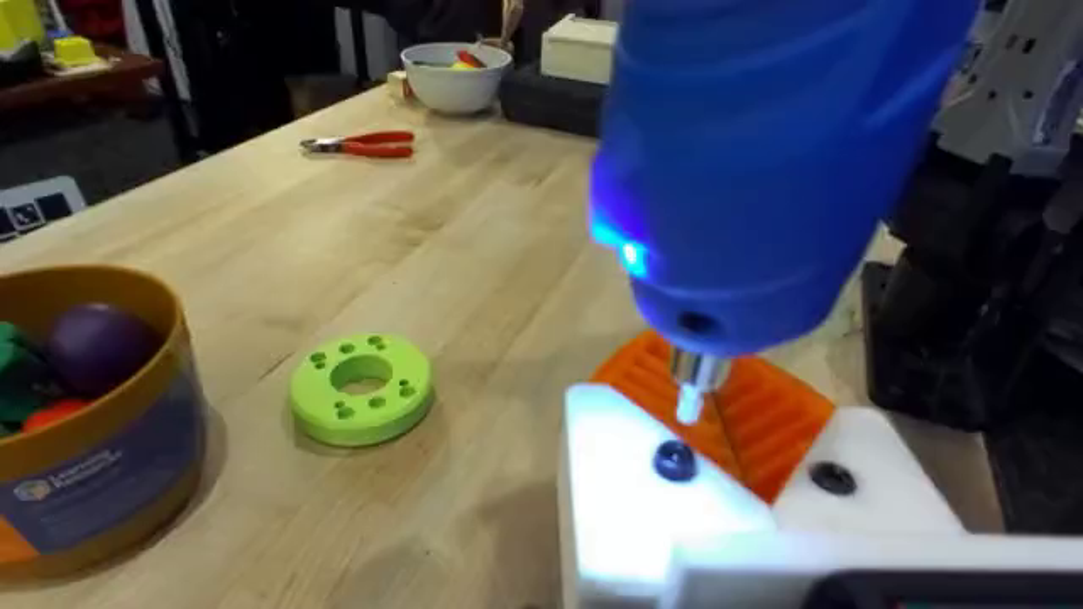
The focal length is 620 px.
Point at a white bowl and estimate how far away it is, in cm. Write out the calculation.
Location: (456, 76)
Edge pixels: (406, 78), (501, 78)
Size in the image = 501 − 406 = 95 px
True size ≈ 12.8 cm
Distance from the camera = focal length × true size ÷ size in the image = 620 × 12.8 ÷ 95 = 83.5 cm
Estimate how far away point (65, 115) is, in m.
3.292
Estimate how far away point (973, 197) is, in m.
0.356
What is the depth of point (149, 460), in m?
0.286
